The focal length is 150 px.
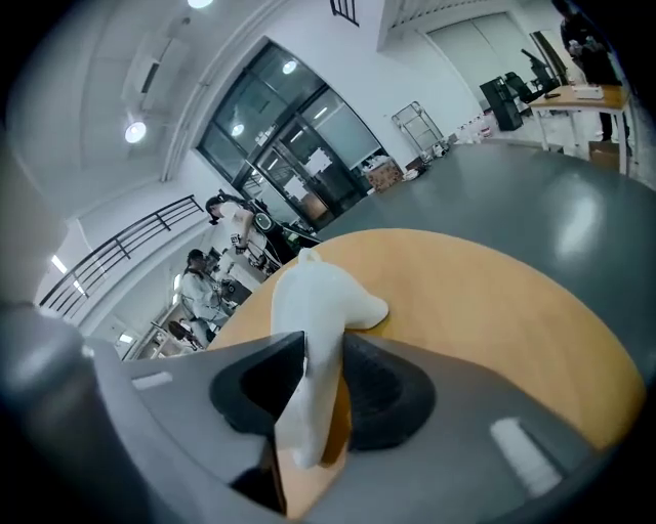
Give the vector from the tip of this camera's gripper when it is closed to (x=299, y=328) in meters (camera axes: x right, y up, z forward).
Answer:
(-0.013, 0.001, 0.003)

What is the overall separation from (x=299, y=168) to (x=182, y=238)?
3.29m

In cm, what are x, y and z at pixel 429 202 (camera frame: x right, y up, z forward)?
(117.0, 63.6, 149.6)

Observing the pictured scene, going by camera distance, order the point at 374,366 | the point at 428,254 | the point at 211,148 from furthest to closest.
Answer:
the point at 211,148
the point at 428,254
the point at 374,366

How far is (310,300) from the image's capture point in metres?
0.11

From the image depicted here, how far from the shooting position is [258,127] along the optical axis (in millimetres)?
2707

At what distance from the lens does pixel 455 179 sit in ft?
4.51

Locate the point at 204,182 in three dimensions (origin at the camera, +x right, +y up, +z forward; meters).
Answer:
(-3.230, 2.023, 3.255)

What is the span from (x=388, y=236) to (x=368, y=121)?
3.27m

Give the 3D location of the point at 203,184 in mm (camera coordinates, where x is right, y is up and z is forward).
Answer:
(-3287, 1986, 3287)

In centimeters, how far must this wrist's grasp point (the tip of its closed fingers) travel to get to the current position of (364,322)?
3.8

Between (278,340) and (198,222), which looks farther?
(198,222)

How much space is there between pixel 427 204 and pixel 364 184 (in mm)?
1894

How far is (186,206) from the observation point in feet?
10.73

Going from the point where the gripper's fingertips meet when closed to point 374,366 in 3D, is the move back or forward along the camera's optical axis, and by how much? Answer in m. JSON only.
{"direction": "back", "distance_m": 0.042}

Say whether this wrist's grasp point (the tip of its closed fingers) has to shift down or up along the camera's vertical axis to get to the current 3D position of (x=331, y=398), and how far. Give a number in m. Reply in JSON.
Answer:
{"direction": "down", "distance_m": 0.058}

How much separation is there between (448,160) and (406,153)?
2.846 feet

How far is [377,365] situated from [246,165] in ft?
14.54

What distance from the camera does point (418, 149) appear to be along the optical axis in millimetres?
2224

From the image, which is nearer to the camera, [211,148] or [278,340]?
[278,340]

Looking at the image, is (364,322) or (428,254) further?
(428,254)

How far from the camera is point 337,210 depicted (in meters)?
3.54

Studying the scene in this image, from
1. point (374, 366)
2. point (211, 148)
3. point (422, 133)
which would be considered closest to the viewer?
point (374, 366)

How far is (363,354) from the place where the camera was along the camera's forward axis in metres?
0.07

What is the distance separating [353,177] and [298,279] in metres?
3.47

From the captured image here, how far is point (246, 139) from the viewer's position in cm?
288.7

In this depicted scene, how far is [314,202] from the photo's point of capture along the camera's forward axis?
354.5 cm
